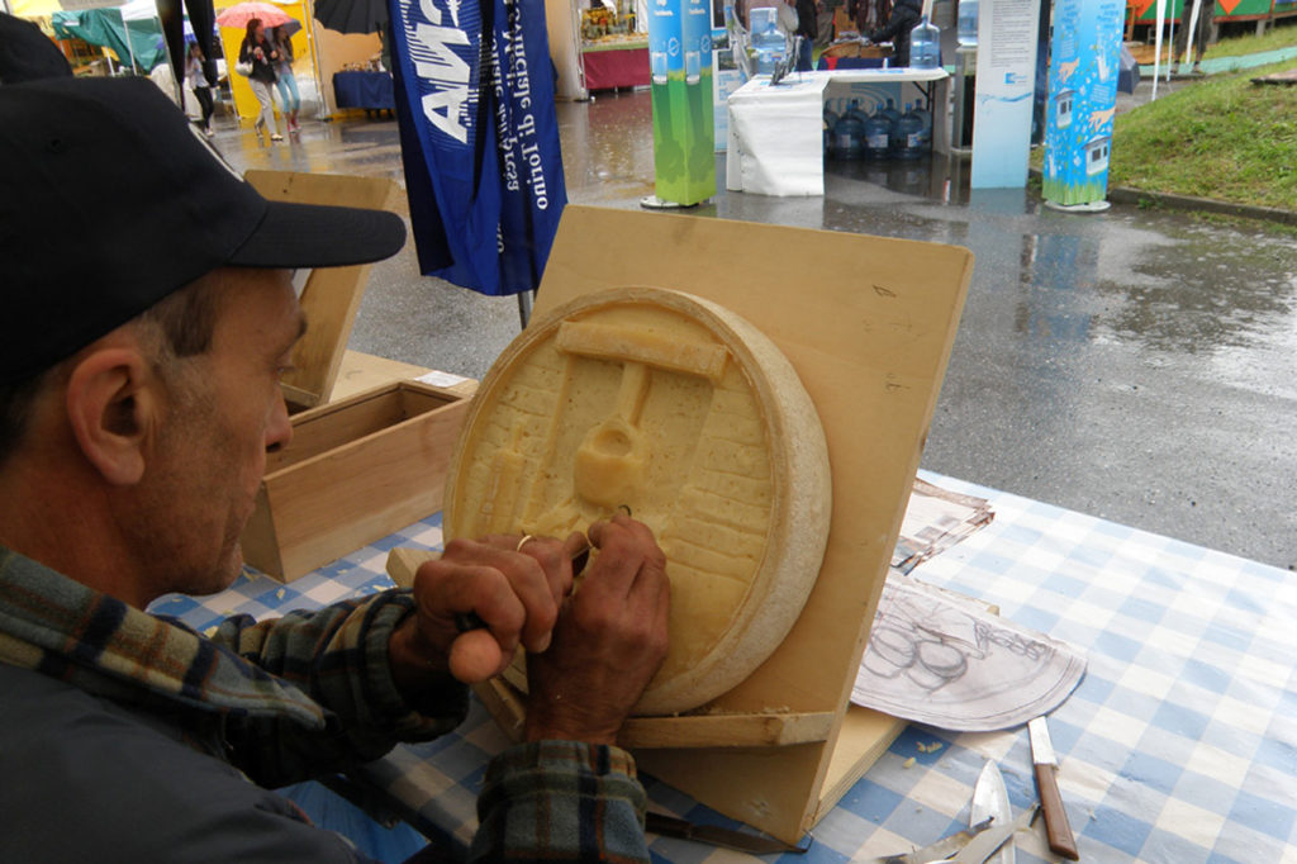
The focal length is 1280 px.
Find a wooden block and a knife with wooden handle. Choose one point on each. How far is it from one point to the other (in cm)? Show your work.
Wooden block: at (673, 725), depth ≈ 97.8 cm
Knife with wooden handle: at (1050, 792), depth ≈ 101.0 cm
Gap in the image plane ≈ 30.4 cm
Depth gap = 101.0 - 97.8 = 3.2 cm
Straight-line distance = sqrt(gap in the image plane^2 + depth gap^2) = sqrt(30.4^2 + 3.2^2) = 30.6 cm
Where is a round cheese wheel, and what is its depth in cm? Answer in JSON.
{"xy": [661, 464], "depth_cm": 103.9}
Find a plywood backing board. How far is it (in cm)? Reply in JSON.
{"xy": [861, 409], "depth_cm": 99.4}
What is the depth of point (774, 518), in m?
0.954
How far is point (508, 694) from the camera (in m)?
1.058
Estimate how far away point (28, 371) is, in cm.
72.7
